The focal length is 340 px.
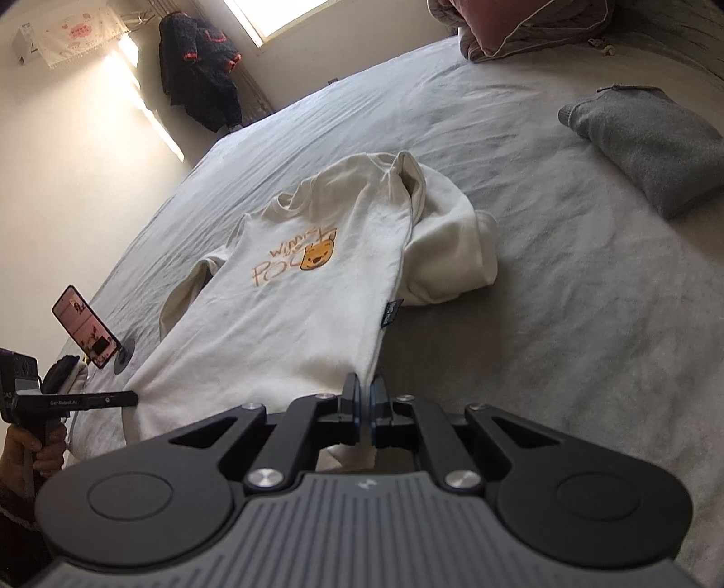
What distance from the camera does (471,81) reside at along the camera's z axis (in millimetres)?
597

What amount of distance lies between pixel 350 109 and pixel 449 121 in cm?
46.9

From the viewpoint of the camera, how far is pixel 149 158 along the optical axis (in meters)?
1.933

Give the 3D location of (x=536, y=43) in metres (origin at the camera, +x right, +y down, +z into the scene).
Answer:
(0.439, -0.656, 0.585)

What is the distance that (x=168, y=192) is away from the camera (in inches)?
82.13

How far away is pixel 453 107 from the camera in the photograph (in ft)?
1.738

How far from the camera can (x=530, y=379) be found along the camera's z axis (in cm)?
19.7

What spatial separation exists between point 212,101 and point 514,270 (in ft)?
8.781

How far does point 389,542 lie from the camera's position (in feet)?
0.135

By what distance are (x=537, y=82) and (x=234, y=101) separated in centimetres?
245.9

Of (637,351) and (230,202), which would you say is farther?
(230,202)

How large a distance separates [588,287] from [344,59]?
267.4cm

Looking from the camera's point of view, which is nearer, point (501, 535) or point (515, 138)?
point (501, 535)

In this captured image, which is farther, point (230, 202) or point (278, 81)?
point (278, 81)

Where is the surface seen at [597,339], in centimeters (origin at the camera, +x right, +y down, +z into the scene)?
(15.6, 2.6, 18.5)

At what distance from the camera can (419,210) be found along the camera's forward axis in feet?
0.921

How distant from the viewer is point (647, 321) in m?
0.169

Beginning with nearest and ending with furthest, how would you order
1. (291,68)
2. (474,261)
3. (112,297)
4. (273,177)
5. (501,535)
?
(501,535)
(474,261)
(273,177)
(112,297)
(291,68)

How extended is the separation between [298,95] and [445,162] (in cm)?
260.8

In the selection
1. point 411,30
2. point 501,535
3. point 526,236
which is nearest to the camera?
point 501,535

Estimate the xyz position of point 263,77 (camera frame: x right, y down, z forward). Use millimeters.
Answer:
(-853, -1889, 2301)

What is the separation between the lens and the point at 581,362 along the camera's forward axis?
0.183 m

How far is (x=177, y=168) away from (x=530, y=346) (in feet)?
8.901
